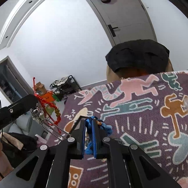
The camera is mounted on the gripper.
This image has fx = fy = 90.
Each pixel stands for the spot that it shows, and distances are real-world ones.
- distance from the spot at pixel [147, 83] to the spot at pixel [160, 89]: 73 mm
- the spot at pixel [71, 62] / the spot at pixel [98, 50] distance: 610 mm
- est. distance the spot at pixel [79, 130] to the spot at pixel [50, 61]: 2076 mm
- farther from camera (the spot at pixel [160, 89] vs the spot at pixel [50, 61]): The spot at pixel [50, 61]
